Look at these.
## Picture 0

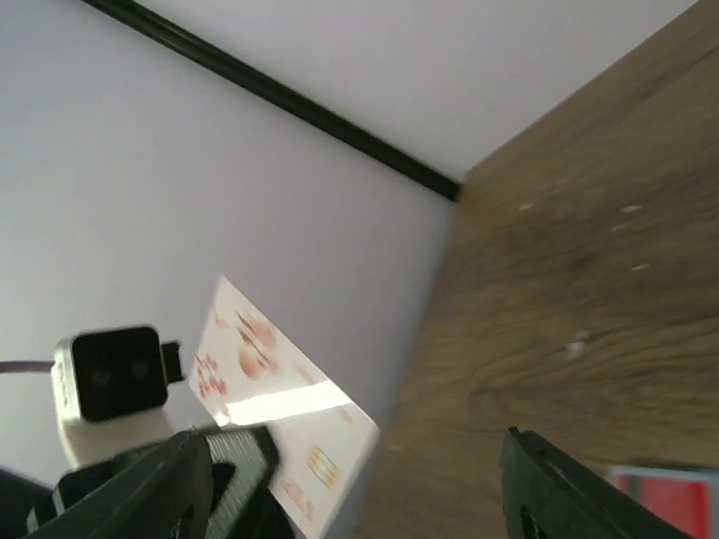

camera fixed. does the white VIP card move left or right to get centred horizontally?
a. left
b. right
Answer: b. right
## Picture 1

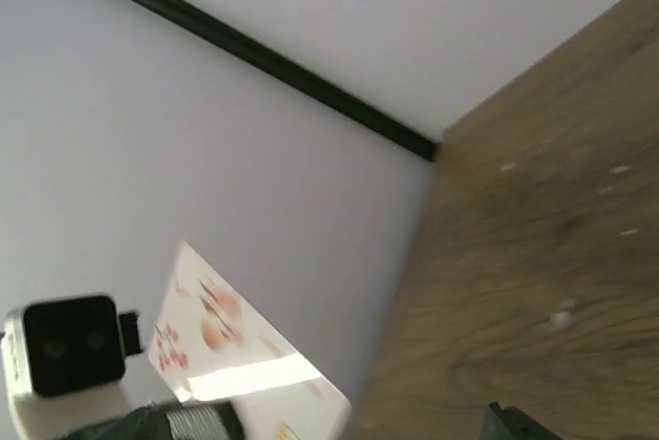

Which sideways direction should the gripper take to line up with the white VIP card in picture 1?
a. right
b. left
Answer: b. left
